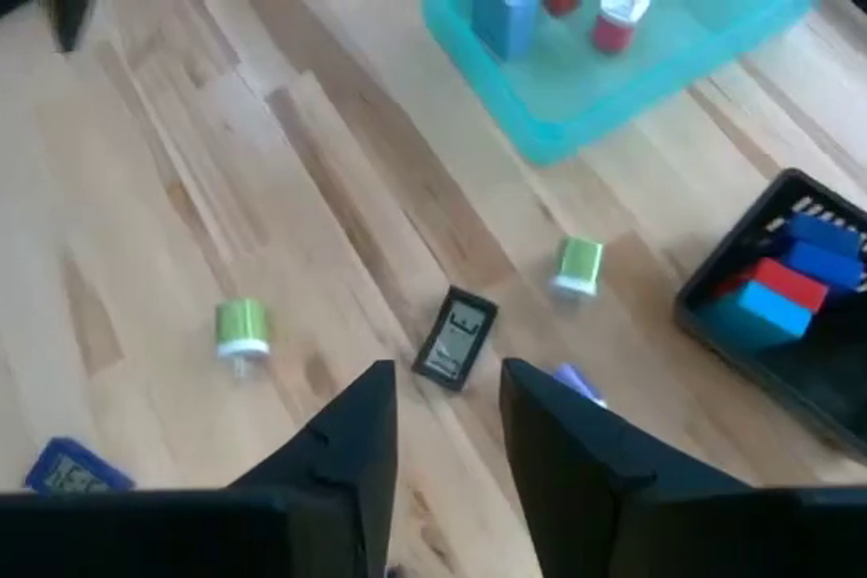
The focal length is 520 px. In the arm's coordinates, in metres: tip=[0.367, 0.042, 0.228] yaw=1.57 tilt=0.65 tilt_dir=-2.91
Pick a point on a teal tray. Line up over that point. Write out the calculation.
Teal tray: at (561, 95)
Spot straight below the gripper: (489, 415)
Offset right in the picture: about 0.062 m
Offset up in the picture: about 0.233 m
Picture right, in the arm's axes = (cos(yaw), sin(yaw)) = (cos(1.57), sin(1.57)) = (0.001, 1.000)
Picture up, in the arm's axes = (-sin(yaw), cos(yaw)) = (-1.000, 0.001)
Move = offset right * picture right + offset up * picture up = 0.062 * (0.001, 1.000) + 0.233 * (-1.000, 0.001) = (-0.233, 0.062) m
Goal = tip + move = (0.367, 0.042) + (-0.233, 0.062) = (0.134, 0.104) m
Length of the move = sqrt((-0.233)^2 + 0.062^2) = 0.241 m
Lined up before moving (within 0.02 m)? 0.241 >= 0.02, so no
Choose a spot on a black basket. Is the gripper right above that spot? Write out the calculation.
Black basket: at (835, 376)
Spot straight below the gripper: (489, 415)
Offset right in the picture: about 0.211 m
Offset up in the picture: about 0.022 m
Picture right, in the arm's axes = (cos(yaw), sin(yaw)) = (cos(1.57), sin(1.57)) = (0.001, 1.000)
Picture up, in the arm's axes = (-sin(yaw), cos(yaw)) = (-1.000, 0.001)
Move = offset right * picture right + offset up * picture up = 0.211 * (0.001, 1.000) + 0.022 * (-1.000, 0.001) = (-0.022, 0.211) m
Goal = tip + move = (0.367, 0.042) + (-0.022, 0.211) = (0.345, 0.253) m
Length of the move = sqrt((-0.022)^2 + 0.211^2) = 0.212 m
Lined up (within 0.02 m)? 0.212 >= 0.02, so no
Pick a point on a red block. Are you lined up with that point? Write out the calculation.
Red block: at (806, 291)
Spot straight below the gripper: (489, 415)
Offset right in the picture: about 0.170 m
Offset up in the picture: about 0.061 m
Picture right, in the arm's axes = (cos(yaw), sin(yaw)) = (cos(1.57), sin(1.57)) = (0.001, 1.000)
Picture up, in the arm's axes = (-sin(yaw), cos(yaw)) = (-1.000, 0.001)
Move = offset right * picture right + offset up * picture up = 0.170 * (0.001, 1.000) + 0.061 * (-1.000, 0.001) = (-0.061, 0.170) m
Goal = tip + move = (0.367, 0.042) + (-0.061, 0.170) = (0.306, 0.212) m
Length of the move = sqrt((-0.061)^2 + 0.170^2) = 0.181 m
Lined up (within 0.02 m)? 0.181 >= 0.02, so no
